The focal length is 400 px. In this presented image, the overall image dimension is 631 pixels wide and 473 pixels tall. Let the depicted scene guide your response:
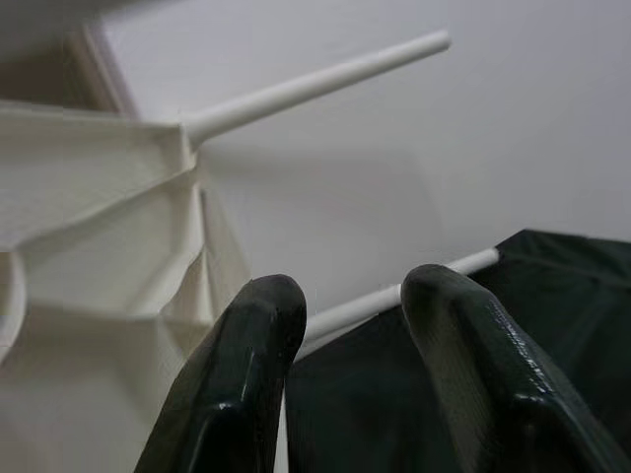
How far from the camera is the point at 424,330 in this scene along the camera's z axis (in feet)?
0.29

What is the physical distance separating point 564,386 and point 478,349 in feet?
0.04

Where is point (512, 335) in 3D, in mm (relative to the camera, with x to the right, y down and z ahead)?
(31, 16, 64)

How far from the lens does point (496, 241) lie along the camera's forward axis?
794mm

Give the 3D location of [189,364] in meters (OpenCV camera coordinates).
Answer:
(-0.022, 0.021, 0.066)

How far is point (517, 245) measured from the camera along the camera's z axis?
682mm

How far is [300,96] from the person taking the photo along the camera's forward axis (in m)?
0.55

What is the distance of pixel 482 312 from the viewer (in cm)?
7.0

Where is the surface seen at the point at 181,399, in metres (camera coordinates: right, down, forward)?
(-0.021, 0.024, 0.060)

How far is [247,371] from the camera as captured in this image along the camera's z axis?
0.204ft

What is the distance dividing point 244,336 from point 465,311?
3.9 centimetres

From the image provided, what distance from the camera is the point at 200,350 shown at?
0.07 meters

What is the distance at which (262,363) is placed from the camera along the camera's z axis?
0.214 feet

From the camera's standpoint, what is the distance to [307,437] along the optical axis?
1.331 ft
